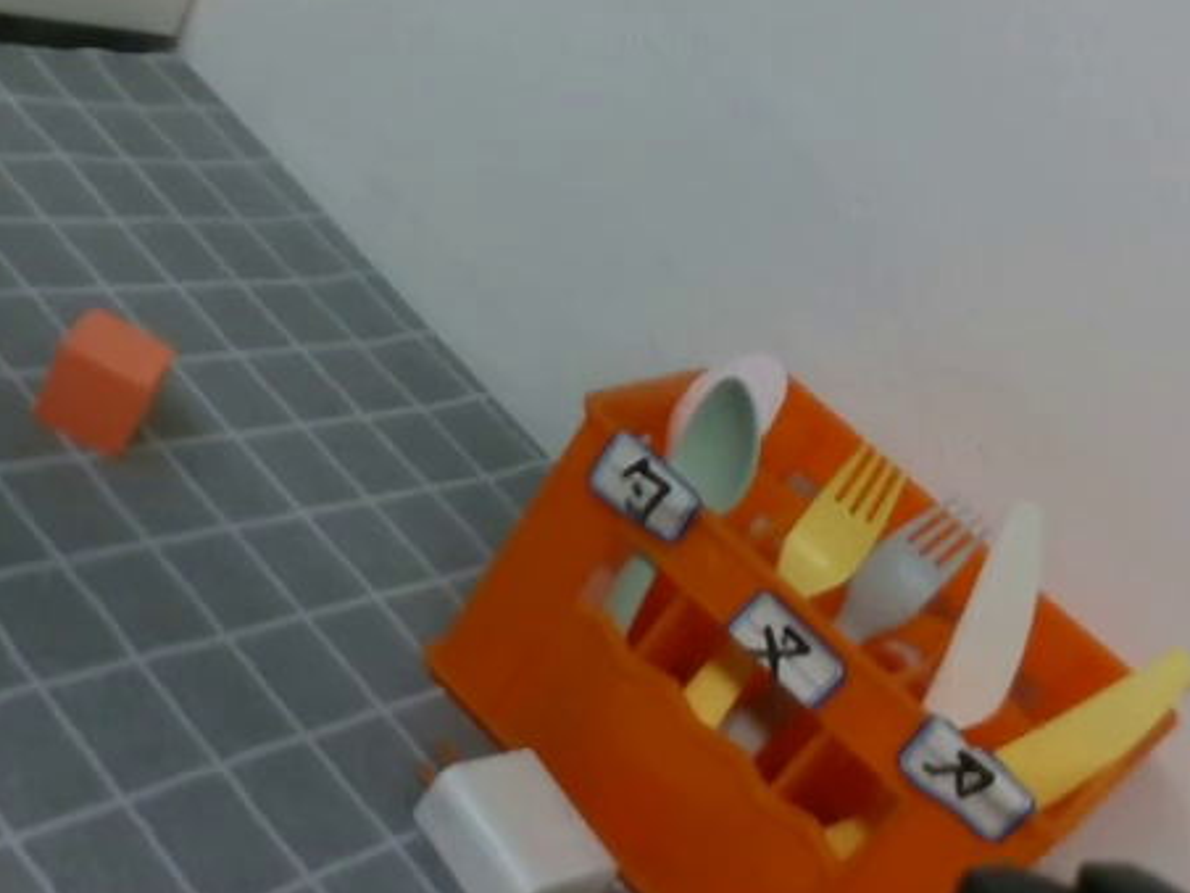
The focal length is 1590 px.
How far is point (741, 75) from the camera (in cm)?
70.0
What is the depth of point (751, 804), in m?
0.540
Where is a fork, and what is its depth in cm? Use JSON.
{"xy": [917, 559], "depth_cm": 55.1}
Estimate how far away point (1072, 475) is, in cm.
64.0
